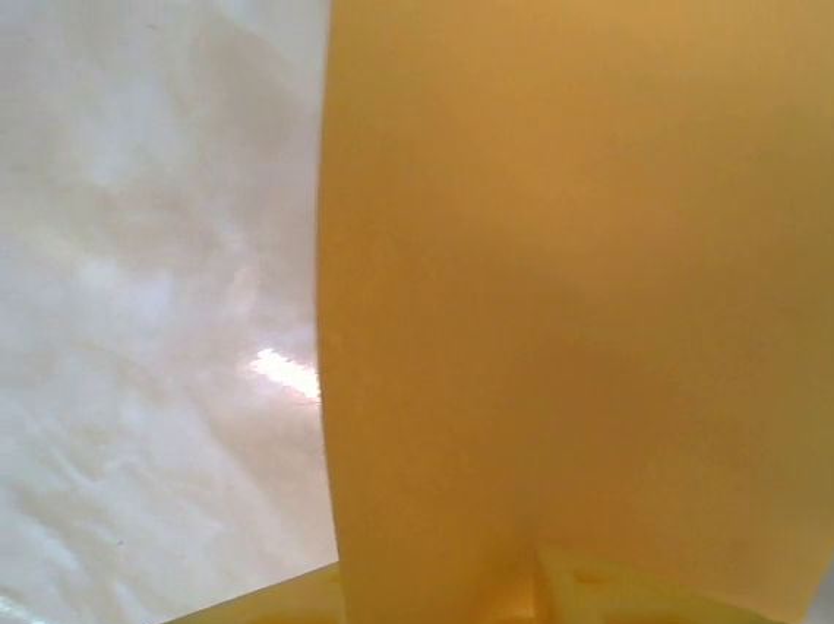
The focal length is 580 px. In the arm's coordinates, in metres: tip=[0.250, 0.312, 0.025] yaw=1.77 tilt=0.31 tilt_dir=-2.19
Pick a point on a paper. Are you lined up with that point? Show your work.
Paper: at (615, 293)
Where the gripper would land: (490, 523)
Offset right in the image ~ 0.021 m
Offset up in the image ~ 0.044 m
Image right, in the arm's axes = (cos(yaw), sin(yaw)) = (cos(1.77), sin(1.77)) = (-0.198, 0.980)
Image up, in the arm's axes = (-sin(yaw), cos(yaw)) = (-0.980, -0.198)
Move = offset right * image right + offset up * image up = 0.021 * (-0.198, 0.980) + 0.044 * (-0.980, -0.198) = (-0.047, 0.012) m
Target = tip + move = (0.250, 0.312) + (-0.047, 0.012) = (0.203, 0.324) m
Distance to move = sqrt((-0.047)**2 + 0.012**2) = 0.049 m
Lined up (within 0.02 m)? 0.049 >= 0.02, so no
